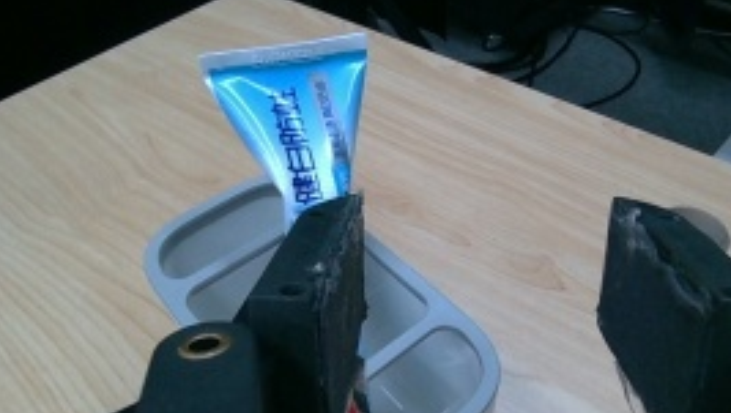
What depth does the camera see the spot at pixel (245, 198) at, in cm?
27.1 cm
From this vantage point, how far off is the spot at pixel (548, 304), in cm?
34.1 cm
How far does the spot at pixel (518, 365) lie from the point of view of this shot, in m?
0.316 m
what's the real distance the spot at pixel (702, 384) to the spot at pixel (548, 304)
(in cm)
28.2 cm
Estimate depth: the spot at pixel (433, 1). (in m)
1.530 m
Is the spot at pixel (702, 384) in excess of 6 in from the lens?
no
